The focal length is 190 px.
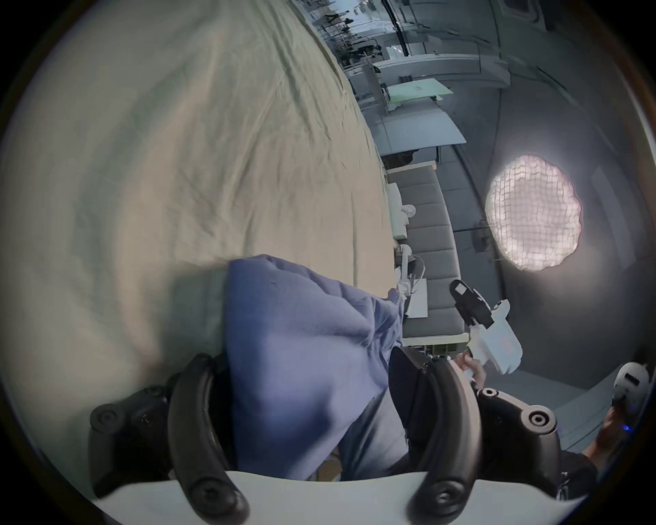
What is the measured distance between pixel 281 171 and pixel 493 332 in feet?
1.402

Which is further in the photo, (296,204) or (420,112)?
(420,112)

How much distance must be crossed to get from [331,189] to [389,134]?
11.297ft

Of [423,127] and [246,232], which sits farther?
[423,127]

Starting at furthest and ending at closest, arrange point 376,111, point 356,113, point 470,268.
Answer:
point 470,268 > point 376,111 > point 356,113

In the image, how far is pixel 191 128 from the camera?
0.063 meters

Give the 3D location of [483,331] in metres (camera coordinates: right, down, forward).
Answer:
(0.302, 0.133, 0.284)

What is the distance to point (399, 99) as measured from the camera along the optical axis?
2.660 metres

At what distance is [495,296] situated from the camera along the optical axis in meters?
3.738

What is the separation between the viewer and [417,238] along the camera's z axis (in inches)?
42.49

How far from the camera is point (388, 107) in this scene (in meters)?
2.762

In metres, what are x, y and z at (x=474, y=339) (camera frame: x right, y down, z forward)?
(0.297, 0.154, 0.301)

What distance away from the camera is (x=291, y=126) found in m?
0.149

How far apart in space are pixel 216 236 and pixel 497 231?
172.9cm

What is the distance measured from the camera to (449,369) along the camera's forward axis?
6.4cm

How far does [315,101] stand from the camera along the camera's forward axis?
8.22 inches

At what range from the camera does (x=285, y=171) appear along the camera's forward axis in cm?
13.6

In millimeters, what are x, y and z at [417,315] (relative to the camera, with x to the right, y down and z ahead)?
(473, 277, 938)

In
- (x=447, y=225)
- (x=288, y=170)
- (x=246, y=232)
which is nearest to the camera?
(x=246, y=232)

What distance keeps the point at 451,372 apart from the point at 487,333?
345mm

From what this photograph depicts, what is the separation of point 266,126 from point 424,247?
111.3cm

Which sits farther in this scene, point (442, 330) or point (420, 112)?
point (420, 112)

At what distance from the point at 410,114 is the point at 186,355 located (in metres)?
4.221
